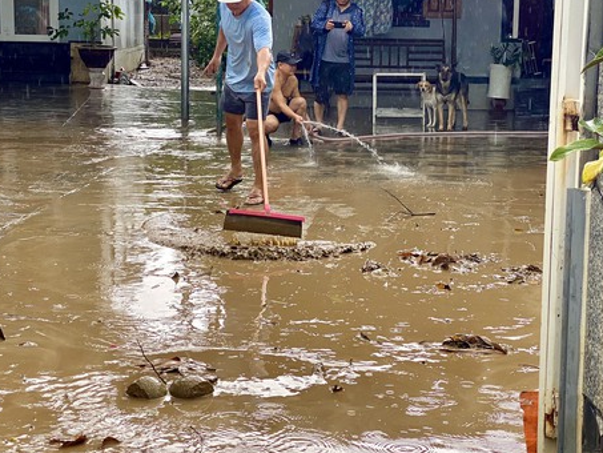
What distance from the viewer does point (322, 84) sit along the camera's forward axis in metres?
14.8

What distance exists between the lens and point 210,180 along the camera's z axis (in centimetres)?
1080

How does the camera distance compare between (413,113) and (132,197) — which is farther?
(413,113)

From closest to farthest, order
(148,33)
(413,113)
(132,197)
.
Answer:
(132,197)
(413,113)
(148,33)

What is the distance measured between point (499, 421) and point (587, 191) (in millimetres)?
1330

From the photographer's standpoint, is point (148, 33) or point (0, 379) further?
point (148, 33)

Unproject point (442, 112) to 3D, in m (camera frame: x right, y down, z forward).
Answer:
(1.97, -1.59, 16.06)

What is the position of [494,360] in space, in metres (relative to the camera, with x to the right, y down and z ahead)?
(0.91, 0.63, 5.42)

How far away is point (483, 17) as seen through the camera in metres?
18.0

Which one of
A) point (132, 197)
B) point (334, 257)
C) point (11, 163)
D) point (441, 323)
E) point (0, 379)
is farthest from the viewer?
point (11, 163)

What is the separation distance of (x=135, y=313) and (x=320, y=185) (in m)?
4.71

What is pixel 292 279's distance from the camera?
22.9ft

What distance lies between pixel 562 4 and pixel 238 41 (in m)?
5.92

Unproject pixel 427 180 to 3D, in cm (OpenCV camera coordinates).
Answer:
(121, -44, 1103)

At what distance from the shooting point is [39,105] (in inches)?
713

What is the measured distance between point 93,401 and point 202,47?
22366 mm

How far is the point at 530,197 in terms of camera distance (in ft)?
33.3

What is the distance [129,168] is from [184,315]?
18.4 feet

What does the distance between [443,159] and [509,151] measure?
4.03 ft

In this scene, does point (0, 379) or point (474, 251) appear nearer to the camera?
point (0, 379)

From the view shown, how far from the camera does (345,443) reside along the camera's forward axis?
4.37 m

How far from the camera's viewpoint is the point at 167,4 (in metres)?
36.2

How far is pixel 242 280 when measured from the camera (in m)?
6.93
